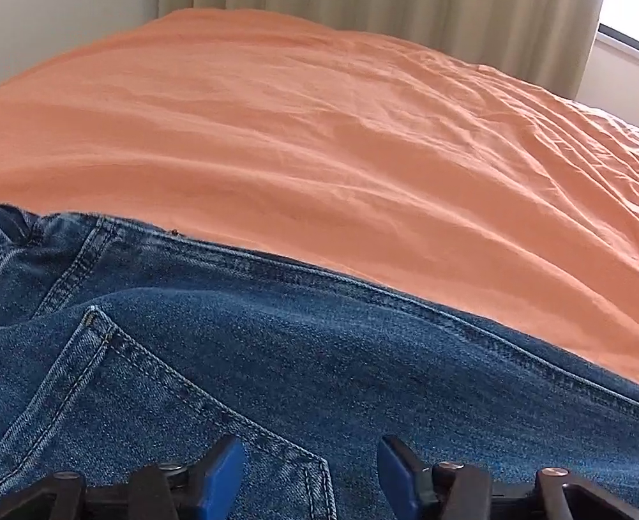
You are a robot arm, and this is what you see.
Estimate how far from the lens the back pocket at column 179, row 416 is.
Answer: Approximately 0.171 m.
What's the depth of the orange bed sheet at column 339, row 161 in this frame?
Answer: It's about 0.392 m away.
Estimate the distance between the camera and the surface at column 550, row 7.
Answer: Roughly 1.150 m.
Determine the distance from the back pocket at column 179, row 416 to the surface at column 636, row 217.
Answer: roughly 0.473 m
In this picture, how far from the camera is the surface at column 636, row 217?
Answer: The depth is 0.422 m.
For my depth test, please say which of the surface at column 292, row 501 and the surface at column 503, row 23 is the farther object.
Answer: The surface at column 503, row 23 is further.
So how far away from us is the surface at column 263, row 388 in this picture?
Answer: 0.190 m.
